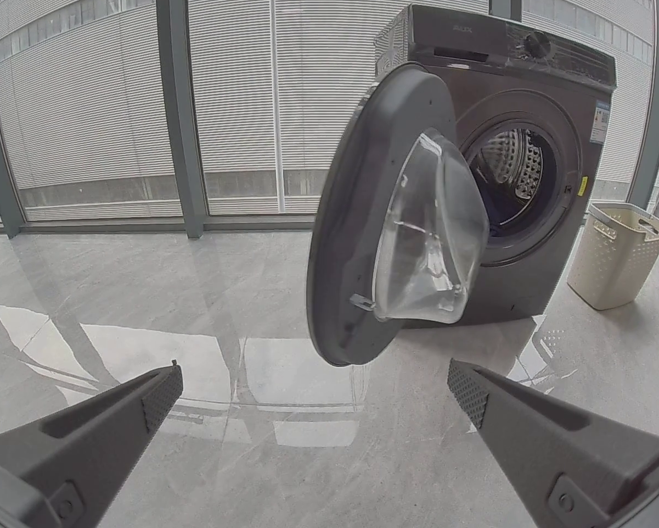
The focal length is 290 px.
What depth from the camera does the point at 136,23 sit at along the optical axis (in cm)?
81.8

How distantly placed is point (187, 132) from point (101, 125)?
539mm

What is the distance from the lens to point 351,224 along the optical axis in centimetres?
25.4

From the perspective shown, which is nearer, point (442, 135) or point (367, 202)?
point (367, 202)

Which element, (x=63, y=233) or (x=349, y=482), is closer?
(x=349, y=482)

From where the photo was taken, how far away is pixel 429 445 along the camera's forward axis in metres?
0.574

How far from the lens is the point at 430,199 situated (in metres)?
0.303

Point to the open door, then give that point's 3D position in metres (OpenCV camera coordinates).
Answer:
(380, 244), at (0.055, -0.021, 0.304)

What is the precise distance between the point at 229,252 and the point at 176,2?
1125mm

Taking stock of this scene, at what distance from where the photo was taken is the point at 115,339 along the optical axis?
29.84 inches

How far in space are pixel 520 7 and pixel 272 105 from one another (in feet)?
4.008

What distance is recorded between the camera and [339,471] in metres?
0.531

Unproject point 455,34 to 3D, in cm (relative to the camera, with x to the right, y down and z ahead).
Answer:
(25.5, -43.1, 41.7)

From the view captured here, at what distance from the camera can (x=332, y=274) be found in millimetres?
259

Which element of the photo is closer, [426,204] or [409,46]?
[426,204]

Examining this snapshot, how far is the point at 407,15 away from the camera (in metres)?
0.410

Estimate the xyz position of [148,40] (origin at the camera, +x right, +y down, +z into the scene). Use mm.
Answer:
(-803, -978, 876)

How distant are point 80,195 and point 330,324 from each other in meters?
1.808
